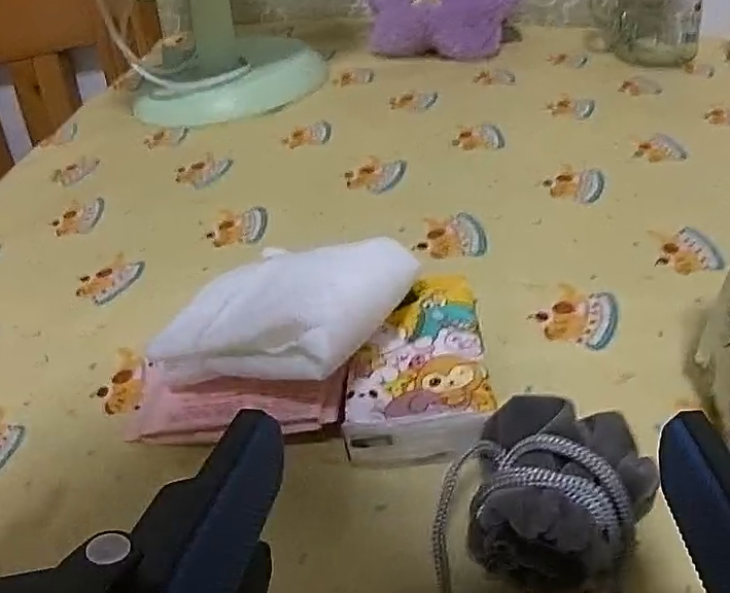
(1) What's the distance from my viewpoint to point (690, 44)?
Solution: 47.5 cm
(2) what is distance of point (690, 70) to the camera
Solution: 48.2 cm
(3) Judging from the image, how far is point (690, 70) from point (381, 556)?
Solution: 49.4 cm
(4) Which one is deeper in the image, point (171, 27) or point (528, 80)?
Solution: point (171, 27)
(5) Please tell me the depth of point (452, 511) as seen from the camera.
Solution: 19.7 cm
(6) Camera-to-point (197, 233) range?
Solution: 34.7 cm
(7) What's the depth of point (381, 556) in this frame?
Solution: 18.7 cm
